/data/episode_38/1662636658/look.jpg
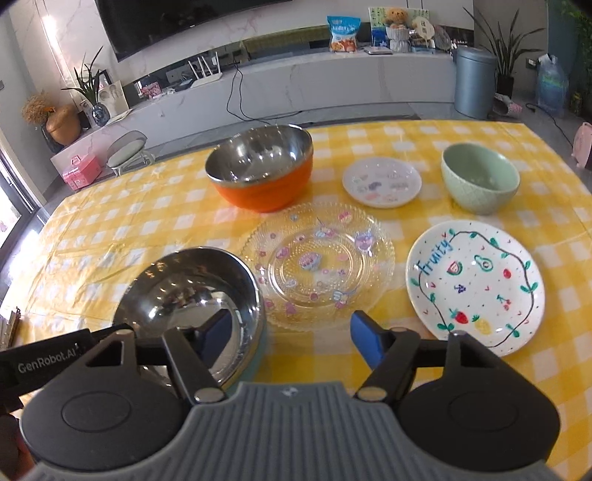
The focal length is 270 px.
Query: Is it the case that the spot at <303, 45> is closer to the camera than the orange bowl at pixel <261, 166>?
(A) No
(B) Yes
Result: (A) No
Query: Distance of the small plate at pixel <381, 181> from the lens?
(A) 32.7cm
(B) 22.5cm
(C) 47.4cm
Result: (A) 32.7cm
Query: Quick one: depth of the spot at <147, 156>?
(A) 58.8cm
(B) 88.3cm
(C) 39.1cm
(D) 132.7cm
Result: (D) 132.7cm
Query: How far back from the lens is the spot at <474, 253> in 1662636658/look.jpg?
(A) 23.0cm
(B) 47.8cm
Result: (A) 23.0cm
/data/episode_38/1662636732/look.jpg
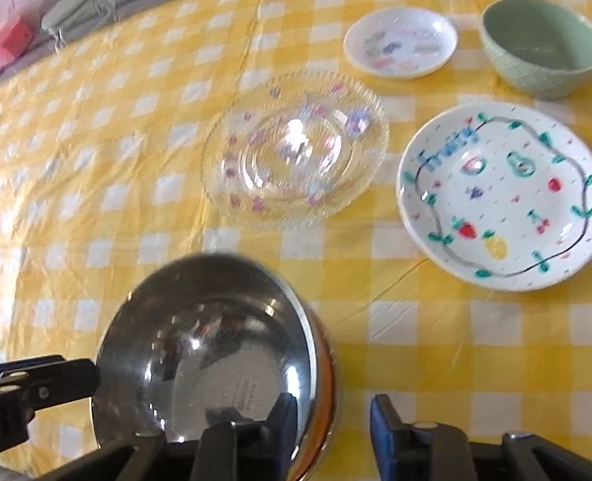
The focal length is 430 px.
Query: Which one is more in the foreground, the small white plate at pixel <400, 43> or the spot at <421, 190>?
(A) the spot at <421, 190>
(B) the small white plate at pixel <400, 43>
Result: (A) the spot at <421, 190>
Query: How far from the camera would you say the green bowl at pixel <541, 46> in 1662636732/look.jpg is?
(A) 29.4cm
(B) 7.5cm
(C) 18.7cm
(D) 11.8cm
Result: (A) 29.4cm
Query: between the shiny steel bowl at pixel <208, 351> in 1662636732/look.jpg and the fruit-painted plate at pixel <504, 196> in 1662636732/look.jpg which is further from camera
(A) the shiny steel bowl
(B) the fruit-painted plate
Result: (B) the fruit-painted plate
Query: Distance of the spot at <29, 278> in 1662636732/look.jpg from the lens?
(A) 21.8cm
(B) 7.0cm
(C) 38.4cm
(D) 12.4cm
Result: (C) 38.4cm
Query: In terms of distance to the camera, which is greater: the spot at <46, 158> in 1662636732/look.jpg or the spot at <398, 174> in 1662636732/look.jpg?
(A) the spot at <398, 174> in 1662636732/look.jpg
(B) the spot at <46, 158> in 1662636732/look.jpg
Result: (B) the spot at <46, 158> in 1662636732/look.jpg
